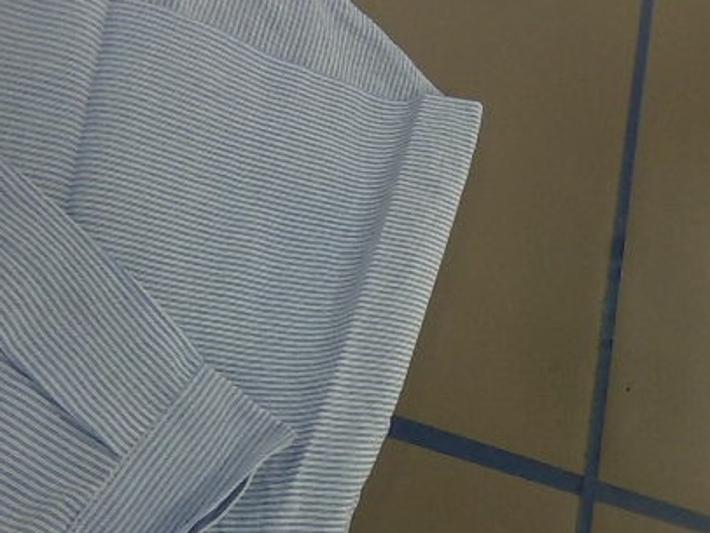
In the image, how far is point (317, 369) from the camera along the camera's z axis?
1.027ft

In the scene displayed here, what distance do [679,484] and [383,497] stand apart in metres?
0.201

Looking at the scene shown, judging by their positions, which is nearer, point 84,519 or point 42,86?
point 84,519

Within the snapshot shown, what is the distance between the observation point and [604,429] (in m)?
0.418

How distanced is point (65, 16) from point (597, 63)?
0.981 feet

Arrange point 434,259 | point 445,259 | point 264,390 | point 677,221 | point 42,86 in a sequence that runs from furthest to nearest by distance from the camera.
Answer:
point 677,221
point 445,259
point 434,259
point 264,390
point 42,86

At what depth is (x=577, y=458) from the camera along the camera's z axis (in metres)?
0.403

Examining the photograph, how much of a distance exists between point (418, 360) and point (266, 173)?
0.106 m

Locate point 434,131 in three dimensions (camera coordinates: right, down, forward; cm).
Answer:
(3.5, -6.0, 36.8)

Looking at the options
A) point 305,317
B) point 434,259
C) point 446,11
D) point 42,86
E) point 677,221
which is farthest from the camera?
point 677,221

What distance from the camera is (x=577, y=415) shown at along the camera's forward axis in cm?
40.9

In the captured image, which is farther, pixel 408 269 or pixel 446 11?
pixel 446 11

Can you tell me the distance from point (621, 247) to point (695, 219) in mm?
76

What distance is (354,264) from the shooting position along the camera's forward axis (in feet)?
1.107

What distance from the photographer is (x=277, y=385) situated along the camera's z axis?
0.305 metres

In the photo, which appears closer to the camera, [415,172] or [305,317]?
[305,317]

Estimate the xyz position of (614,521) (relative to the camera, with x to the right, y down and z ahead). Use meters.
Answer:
(0.131, 0.129, 0.411)

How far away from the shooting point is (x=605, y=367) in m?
0.427

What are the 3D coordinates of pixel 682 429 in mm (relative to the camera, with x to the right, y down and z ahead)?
(182, 91, 455)

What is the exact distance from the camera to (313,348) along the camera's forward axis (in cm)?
31.7

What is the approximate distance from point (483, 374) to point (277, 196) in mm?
130

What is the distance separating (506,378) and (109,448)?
0.641ft

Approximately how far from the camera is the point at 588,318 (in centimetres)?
42.5
